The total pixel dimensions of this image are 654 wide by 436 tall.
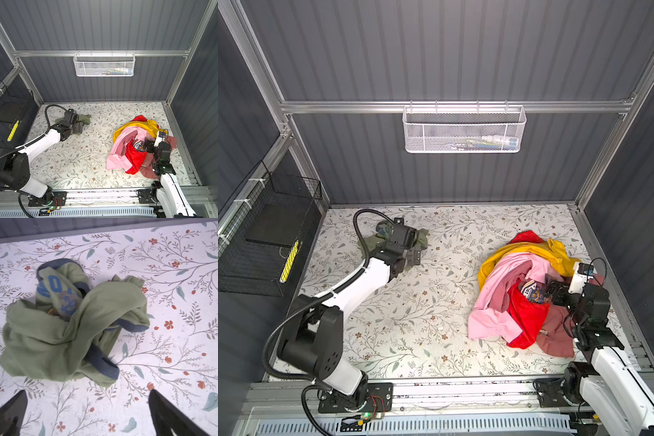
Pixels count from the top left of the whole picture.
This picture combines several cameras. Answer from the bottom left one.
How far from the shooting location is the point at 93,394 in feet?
0.690

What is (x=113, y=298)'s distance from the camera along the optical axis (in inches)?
6.94

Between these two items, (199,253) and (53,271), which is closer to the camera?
(53,271)

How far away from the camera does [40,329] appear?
163 mm

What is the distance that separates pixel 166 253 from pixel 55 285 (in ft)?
0.848

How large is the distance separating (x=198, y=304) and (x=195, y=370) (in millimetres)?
116

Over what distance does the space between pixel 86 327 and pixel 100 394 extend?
4.53 inches

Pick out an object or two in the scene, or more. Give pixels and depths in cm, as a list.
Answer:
- cloth (63, 334): 17.8 cm

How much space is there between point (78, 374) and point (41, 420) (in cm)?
9.5

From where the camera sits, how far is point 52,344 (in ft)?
0.569

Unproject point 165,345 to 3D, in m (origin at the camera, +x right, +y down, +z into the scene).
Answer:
(0.098, 0.032, 0.241)

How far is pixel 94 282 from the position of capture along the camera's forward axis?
10.81 inches

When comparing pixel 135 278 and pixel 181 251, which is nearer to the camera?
pixel 135 278

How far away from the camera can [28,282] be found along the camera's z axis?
269mm

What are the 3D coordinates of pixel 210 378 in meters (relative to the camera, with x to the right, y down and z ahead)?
(0.159, 0.077, 0.230)

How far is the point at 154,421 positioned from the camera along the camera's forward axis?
0.092 meters

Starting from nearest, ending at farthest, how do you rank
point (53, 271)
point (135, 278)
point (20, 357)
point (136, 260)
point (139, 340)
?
point (20, 357)
point (53, 271)
point (139, 340)
point (135, 278)
point (136, 260)

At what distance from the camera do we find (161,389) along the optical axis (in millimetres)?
220
